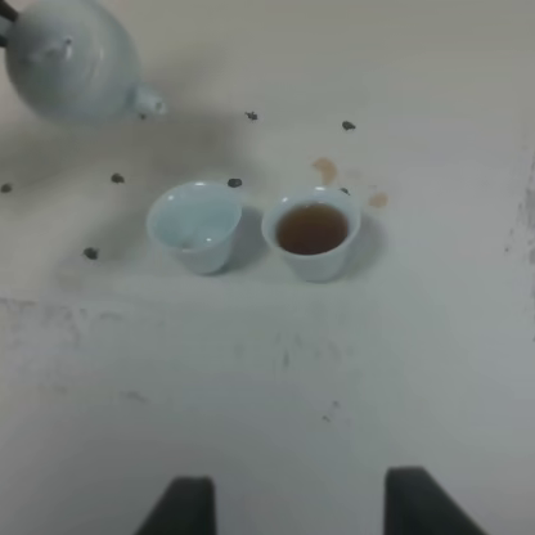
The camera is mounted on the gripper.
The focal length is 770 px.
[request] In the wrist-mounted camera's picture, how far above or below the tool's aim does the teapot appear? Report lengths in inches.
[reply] Moving 1.6 inches up aligns it.
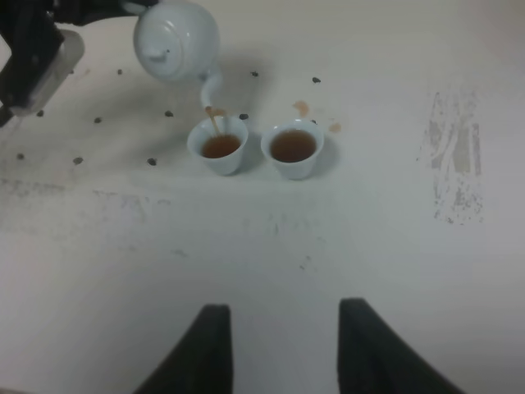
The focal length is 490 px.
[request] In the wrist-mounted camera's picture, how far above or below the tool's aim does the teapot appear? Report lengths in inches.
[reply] Moving 1.7 inches up aligns it.
